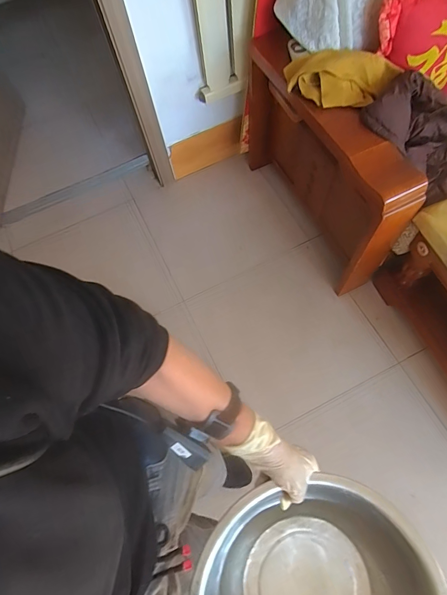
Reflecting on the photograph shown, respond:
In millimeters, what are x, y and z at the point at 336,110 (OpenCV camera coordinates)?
(315, -522, 993)

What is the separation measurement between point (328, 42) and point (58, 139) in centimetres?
135.2

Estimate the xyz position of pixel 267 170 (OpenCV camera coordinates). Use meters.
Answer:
(0.192, -0.553, 1.549)

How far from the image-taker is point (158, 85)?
128.7 centimetres

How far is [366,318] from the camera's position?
4.363ft

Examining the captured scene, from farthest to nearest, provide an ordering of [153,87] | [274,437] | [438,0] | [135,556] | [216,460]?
[153,87] → [438,0] → [216,460] → [274,437] → [135,556]

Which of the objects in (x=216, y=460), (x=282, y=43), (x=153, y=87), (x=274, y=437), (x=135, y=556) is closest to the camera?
(x=135, y=556)

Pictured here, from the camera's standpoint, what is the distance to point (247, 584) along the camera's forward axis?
50.0 centimetres

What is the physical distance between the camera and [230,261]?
1.45 meters

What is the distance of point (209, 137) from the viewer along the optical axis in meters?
1.51

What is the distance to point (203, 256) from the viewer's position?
1.46 meters

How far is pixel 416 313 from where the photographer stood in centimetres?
124.6

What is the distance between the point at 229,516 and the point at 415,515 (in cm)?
94.2

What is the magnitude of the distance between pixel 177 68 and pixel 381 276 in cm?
102.7

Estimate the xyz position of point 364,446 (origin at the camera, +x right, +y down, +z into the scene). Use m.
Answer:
(0.471, 0.500, 1.194)

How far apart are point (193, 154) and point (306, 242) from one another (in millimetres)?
616

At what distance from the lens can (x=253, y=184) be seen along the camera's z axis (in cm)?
155.5

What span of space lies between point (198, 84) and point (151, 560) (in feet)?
4.49

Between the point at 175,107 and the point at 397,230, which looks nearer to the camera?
the point at 397,230

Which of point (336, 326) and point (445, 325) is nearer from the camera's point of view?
point (445, 325)

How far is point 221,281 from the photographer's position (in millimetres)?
1421

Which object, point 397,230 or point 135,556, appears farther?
point 397,230

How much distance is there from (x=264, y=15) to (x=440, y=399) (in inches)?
53.17
